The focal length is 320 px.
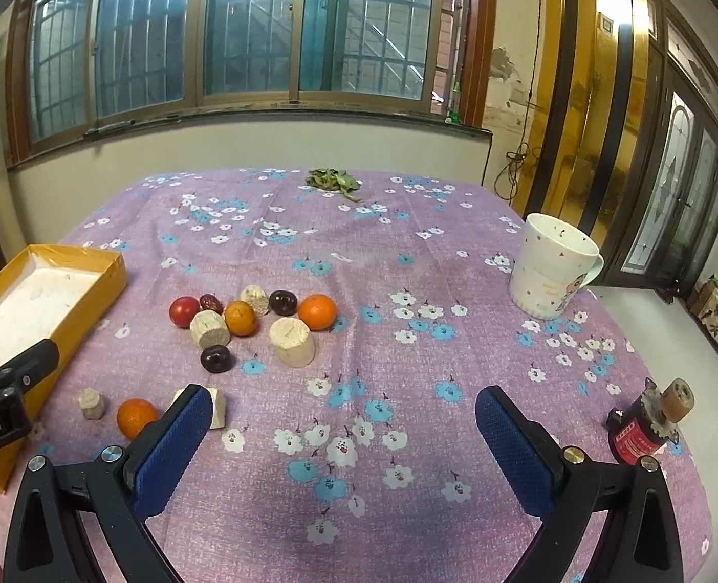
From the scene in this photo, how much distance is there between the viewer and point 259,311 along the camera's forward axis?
295 mm

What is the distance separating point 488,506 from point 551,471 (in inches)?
6.09

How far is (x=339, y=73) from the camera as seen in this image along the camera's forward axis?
117.3 cm

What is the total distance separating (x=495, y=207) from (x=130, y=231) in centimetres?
71.3

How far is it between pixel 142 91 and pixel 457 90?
1586 mm

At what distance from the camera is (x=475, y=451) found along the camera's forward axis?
202 millimetres

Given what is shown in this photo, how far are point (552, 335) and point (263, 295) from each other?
32.3 cm

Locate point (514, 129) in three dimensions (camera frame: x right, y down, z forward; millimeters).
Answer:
(757, -777, 1237)

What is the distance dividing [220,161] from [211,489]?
136.7cm

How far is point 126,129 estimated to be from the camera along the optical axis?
1.019 metres

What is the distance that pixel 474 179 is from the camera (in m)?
1.391

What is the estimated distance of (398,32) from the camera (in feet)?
3.631

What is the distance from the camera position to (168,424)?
0.073 meters

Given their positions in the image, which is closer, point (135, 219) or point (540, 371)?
point (540, 371)

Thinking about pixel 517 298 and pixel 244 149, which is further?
pixel 244 149

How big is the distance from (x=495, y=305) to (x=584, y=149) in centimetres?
121.4

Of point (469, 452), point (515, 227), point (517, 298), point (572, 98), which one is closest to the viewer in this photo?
point (469, 452)

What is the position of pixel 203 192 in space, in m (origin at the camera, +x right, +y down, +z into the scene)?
(-0.303, -0.198, 0.544)

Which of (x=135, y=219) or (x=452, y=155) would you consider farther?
(x=452, y=155)

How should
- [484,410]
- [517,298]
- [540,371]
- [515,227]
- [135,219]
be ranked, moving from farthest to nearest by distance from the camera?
[515,227]
[135,219]
[517,298]
[540,371]
[484,410]

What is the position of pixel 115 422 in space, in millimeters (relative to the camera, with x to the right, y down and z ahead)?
(-192, 104, 178)

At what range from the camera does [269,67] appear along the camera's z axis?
1.123 metres

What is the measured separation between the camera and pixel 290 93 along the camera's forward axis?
1.171 meters
